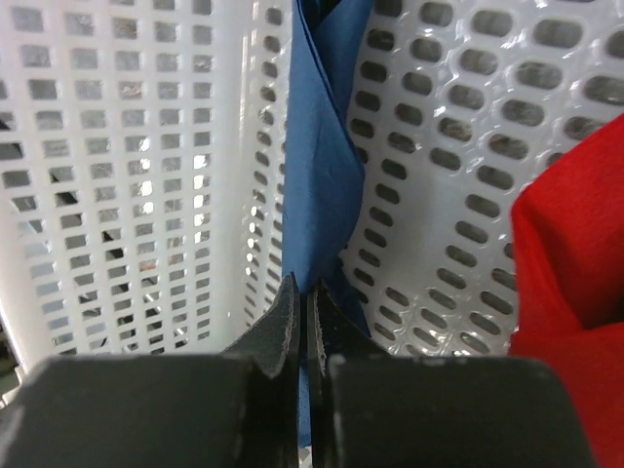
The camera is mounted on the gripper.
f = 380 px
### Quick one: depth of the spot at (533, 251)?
8.8cm

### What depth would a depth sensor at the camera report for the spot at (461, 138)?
11.3cm

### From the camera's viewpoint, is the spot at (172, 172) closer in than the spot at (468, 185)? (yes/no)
no

